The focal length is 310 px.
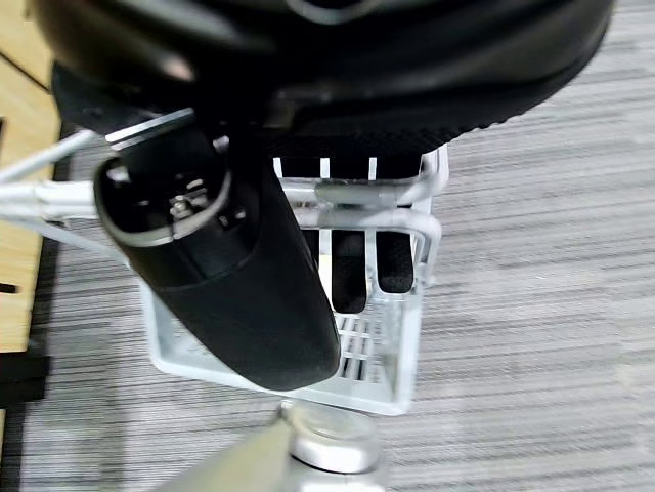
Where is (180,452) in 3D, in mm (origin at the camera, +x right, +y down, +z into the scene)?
(-272, 364, 568)

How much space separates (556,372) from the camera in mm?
535

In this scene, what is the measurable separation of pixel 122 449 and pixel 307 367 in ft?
2.341

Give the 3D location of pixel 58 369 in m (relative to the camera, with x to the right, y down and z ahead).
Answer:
(-0.547, 0.231, 0.619)

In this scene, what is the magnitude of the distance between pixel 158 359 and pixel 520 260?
2.019ft

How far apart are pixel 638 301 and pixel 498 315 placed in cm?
24.7

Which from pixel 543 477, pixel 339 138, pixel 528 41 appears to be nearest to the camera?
pixel 528 41

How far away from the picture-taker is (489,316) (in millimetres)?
568

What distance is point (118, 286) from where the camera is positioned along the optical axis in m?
0.650

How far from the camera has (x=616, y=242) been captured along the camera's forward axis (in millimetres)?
574

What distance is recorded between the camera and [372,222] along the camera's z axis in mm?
105

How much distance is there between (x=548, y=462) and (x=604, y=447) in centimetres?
9.8

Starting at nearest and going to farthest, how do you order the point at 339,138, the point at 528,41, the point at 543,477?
the point at 528,41 → the point at 339,138 → the point at 543,477

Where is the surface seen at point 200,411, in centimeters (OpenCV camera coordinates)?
(-24.1, 29.4, 58.2)

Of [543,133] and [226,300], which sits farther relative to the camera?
[543,133]

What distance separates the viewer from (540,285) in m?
0.571

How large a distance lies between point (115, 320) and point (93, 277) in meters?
0.111

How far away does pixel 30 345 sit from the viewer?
1.956 ft

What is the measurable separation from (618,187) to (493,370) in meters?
0.442

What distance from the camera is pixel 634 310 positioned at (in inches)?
21.42

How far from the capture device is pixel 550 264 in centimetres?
57.7

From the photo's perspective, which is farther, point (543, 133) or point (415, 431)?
point (543, 133)

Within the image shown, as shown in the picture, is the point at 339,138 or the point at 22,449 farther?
the point at 22,449
